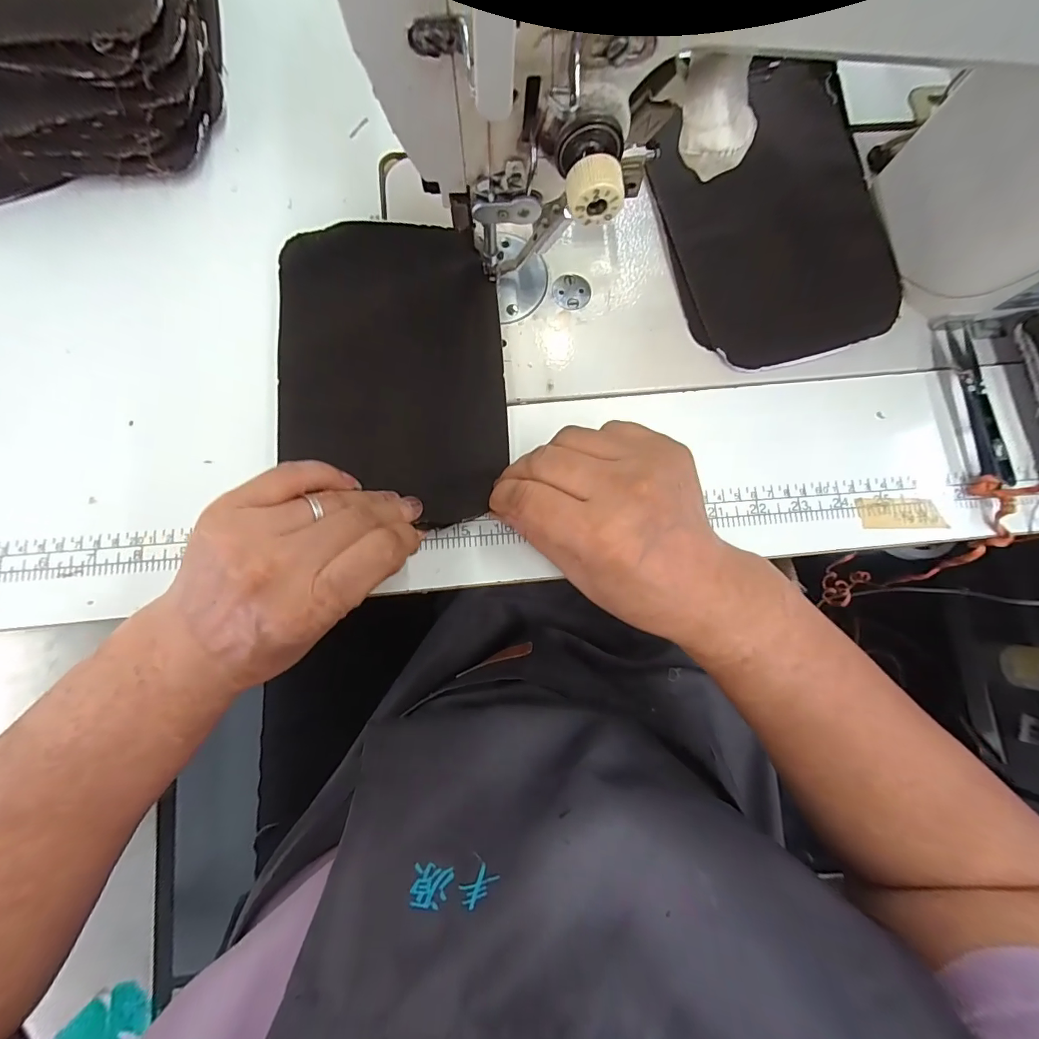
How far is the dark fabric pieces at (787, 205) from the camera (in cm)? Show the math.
Edges: (755, 57), (845, 347)
True span ~ 19.7 cm
Apparent span = sqrt((845 - 755)**2 + (347 - 57)**2) = 304 px
Focal length ~ 450 px
Distance = focal length * true span / apparent span = 450 * 19.7 / 304 = 29.2 cm
